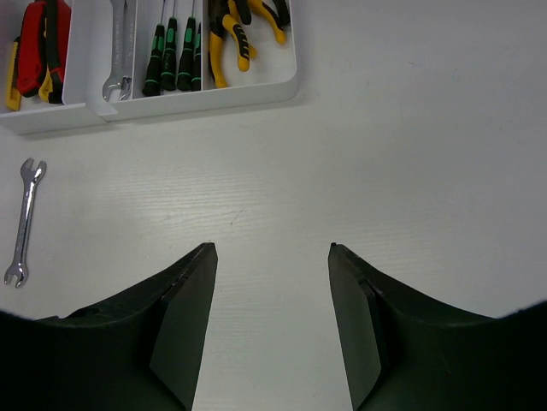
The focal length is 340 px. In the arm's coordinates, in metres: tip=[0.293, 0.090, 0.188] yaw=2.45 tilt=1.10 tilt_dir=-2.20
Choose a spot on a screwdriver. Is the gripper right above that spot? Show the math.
Screwdriver: at (150, 89)
Going straight down, the gripper lands at: (296, 271)
Offset right in the picture ≈ -0.161 m
Offset up in the picture ≈ 0.204 m
Picture right, in the arm's axes = (cos(yaw), sin(yaw)) = (cos(2.45), sin(2.45)) = (-0.770, 0.638)
Picture up, in the arm's axes = (-sin(yaw), cos(yaw)) = (-0.638, -0.770)
Move = offset right · picture right + offset up · picture up = -0.161 · (-0.770, 0.638) + 0.204 · (-0.638, -0.770) = (-0.006, -0.260) m
Goal = tip + move = (0.293, 0.090) + (-0.006, -0.260) = (0.287, -0.170) m
Distance to move = √((-0.006)² + (-0.260)²) = 0.260 m
Lined up (within 0.02 m)? 0.260 ≥ 0.02, so no
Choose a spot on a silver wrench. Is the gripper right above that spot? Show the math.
Silver wrench: at (31, 175)
Going straight down, the gripper lands at: (296, 271)
Offset right in the picture ≈ -0.311 m
Offset up in the picture ≈ 0.112 m
Picture right, in the arm's axes = (cos(yaw), sin(yaw)) = (cos(2.45), sin(2.45)) = (-0.770, 0.638)
Picture up, in the arm's axes = (-sin(yaw), cos(yaw)) = (-0.638, -0.770)
Move = offset right · picture right + offset up · picture up = -0.311 · (-0.770, 0.638) + 0.112 · (-0.638, -0.770) = (0.168, -0.285) m
Goal = tip + move = (0.293, 0.090) + (0.168, -0.285) = (0.461, -0.195) m
Distance to move = √(0.168² + (-0.285)²) = 0.331 m
Lined up (within 0.02 m)? 0.331 ≥ 0.02, so no
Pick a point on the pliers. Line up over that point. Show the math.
Pliers: at (217, 13)
Going straight down, the gripper lands at: (296, 271)
Offset right in the picture ≈ -0.085 m
Offset up in the picture ≈ 0.297 m
Picture right, in the arm's axes = (cos(yaw), sin(yaw)) = (cos(2.45), sin(2.45)) = (-0.770, 0.638)
Picture up, in the arm's axes = (-sin(yaw), cos(yaw)) = (-0.638, -0.770)
Move = offset right · picture right + offset up · picture up = -0.085 · (-0.770, 0.638) + 0.297 · (-0.638, -0.770) = (-0.124, -0.283) m
Goal = tip + move = (0.293, 0.090) + (-0.124, -0.283) = (0.169, -0.193) m
Distance to move = √((-0.124)² + (-0.283)²) = 0.309 m
Lined up before moving (within 0.02 m)? 0.309 ≥ 0.02, so no
